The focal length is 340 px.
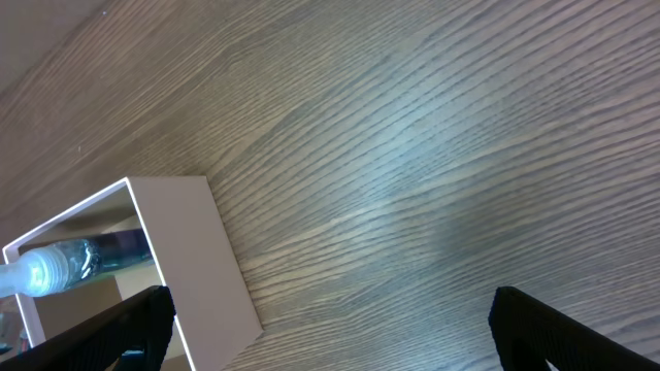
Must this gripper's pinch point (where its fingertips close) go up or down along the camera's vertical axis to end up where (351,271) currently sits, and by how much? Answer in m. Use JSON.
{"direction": "down", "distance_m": 0.052}

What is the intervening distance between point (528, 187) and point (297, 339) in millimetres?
266

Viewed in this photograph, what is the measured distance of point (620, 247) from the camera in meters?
0.260

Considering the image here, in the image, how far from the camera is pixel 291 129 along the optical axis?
348 millimetres

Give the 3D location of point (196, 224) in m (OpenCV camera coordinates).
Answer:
(-0.131, 0.040, 0.335)

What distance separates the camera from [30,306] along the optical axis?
1.106ft

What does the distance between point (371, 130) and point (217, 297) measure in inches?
8.56

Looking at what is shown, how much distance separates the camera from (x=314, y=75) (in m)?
0.339

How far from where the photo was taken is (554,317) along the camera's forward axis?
0.071m

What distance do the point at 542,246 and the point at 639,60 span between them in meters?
0.161

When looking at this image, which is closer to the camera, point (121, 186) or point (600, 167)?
point (600, 167)

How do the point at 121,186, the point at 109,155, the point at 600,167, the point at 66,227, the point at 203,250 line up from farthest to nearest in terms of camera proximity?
the point at 109,155 > the point at 66,227 > the point at 203,250 > the point at 121,186 > the point at 600,167

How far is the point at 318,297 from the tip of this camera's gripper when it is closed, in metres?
0.260

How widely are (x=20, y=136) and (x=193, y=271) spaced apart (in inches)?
15.87

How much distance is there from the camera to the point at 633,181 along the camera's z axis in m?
0.257

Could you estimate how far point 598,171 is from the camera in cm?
26.4

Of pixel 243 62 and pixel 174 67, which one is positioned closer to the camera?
pixel 243 62

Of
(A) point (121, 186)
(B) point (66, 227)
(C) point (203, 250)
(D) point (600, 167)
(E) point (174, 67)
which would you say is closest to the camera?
(D) point (600, 167)

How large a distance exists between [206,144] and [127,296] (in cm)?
22.5

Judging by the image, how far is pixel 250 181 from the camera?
0.365m

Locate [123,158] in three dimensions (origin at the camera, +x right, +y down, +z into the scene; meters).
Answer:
(-0.259, -0.033, 0.423)

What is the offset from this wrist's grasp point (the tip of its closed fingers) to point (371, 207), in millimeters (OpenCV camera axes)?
(43, -12, 228)

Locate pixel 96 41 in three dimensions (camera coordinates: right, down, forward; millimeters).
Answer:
(-303, -187, 435)

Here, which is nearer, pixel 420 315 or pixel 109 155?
pixel 420 315

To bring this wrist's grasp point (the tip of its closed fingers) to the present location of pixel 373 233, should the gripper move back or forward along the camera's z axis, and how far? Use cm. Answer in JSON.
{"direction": "forward", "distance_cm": 22.7}

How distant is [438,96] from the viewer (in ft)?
0.990

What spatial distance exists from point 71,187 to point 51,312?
0.581 feet
